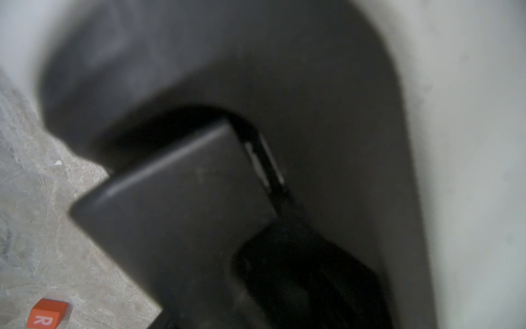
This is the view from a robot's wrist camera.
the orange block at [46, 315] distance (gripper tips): 33 cm
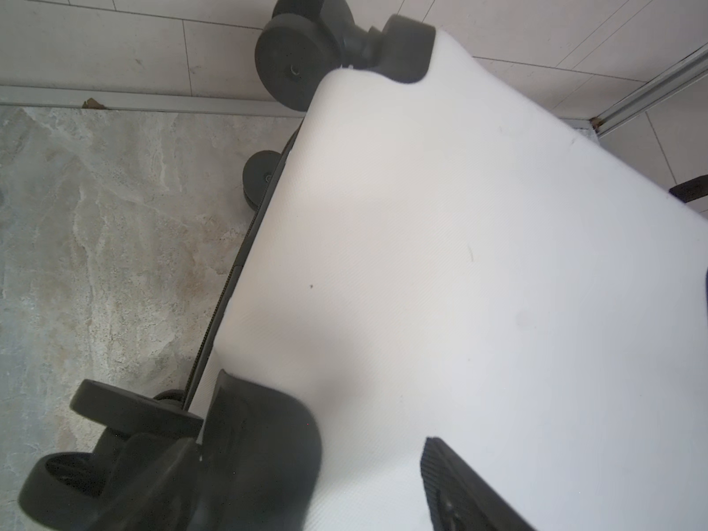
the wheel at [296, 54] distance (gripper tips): 20 cm
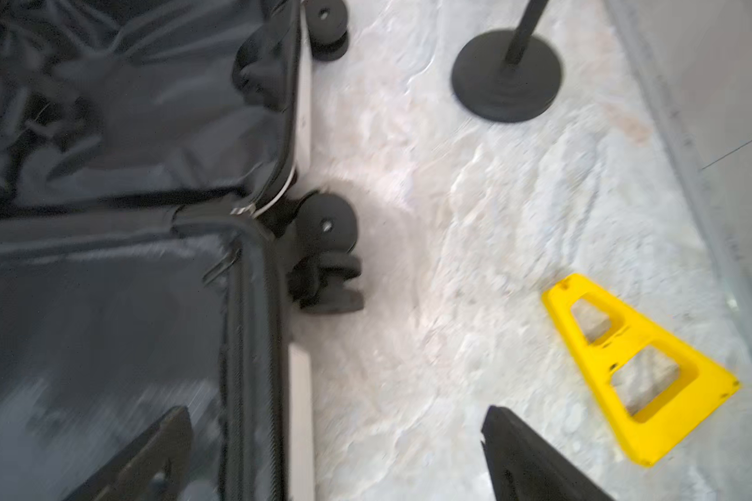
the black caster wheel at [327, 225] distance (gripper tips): 20 cm
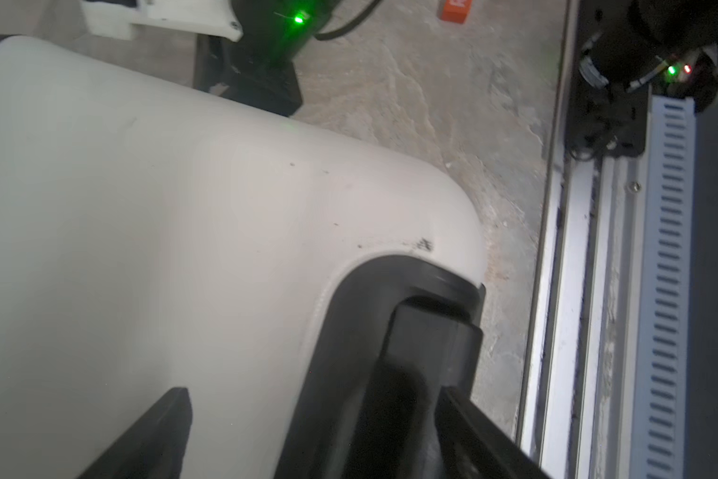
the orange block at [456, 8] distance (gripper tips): 44 cm
